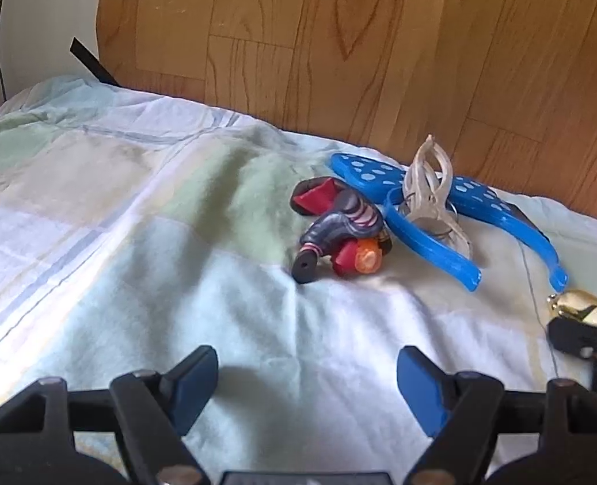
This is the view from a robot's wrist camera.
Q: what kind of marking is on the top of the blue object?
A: white spots
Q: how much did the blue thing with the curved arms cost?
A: can't tell from the photo
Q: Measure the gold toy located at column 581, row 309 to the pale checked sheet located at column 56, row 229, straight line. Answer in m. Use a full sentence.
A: The vector from the gold toy located at column 581, row 309 to the pale checked sheet located at column 56, row 229 has a length of 0.309 m.
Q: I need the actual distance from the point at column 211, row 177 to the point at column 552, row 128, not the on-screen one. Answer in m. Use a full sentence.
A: As the crow flies, the point at column 211, row 177 to the point at column 552, row 128 is 0.334 m.
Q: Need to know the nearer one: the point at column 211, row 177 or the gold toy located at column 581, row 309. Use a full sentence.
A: Of the two, the point at column 211, row 177 and the gold toy located at column 581, row 309, the one nearest the camera is the gold toy located at column 581, row 309.
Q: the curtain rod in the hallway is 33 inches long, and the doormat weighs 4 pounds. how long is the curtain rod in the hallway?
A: the curtain rod in the hallway is 33 inches long.
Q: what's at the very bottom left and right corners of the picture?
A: the gripper's black fingers
